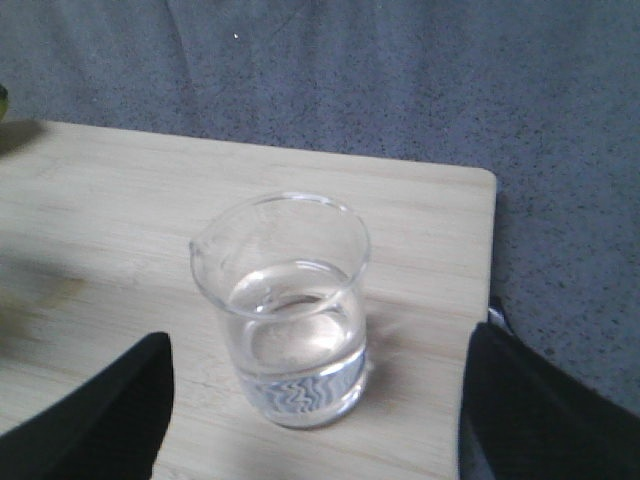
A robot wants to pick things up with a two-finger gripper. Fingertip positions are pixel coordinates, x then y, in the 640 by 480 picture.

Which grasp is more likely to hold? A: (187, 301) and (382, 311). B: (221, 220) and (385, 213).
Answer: A

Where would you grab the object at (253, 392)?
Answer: [[192, 283], [387, 296]]

